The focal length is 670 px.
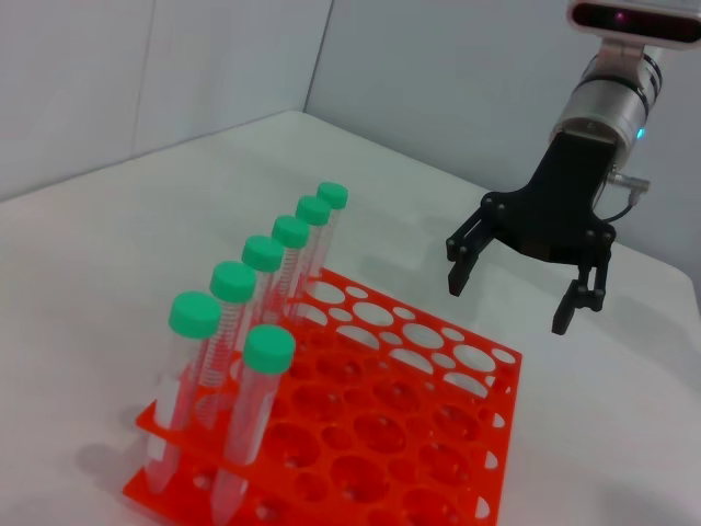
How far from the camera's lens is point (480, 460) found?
349mm

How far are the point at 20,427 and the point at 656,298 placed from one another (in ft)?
2.186

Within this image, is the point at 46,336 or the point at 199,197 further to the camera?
the point at 199,197

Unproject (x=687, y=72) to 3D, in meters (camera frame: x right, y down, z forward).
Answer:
(0.407, -0.229, 0.798)

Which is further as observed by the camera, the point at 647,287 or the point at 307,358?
the point at 647,287

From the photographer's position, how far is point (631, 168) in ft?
2.815

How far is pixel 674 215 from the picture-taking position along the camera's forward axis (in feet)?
2.823

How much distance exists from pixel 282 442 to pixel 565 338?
36.9cm

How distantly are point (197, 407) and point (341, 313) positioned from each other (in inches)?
5.70

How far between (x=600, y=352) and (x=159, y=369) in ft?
1.311

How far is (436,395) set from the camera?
38.9 centimetres

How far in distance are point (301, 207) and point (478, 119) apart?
0.565 metres

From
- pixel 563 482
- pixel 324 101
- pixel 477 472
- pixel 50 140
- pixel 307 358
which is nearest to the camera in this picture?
pixel 477 472

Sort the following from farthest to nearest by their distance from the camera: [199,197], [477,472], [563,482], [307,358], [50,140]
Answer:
[199,197] → [50,140] → [563,482] → [307,358] → [477,472]

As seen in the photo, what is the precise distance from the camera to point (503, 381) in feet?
1.397

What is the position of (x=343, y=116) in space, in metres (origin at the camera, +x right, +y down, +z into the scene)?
(0.000, -0.217, 0.969)

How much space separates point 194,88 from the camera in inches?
27.82

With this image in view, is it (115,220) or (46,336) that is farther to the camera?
(115,220)

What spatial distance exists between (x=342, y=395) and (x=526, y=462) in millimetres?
161

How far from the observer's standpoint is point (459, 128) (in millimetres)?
919

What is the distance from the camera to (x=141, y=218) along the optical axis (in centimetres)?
56.8

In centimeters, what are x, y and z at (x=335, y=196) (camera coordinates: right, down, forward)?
(-0.5, -4.5, 43.5)

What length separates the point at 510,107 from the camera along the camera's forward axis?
0.887 metres
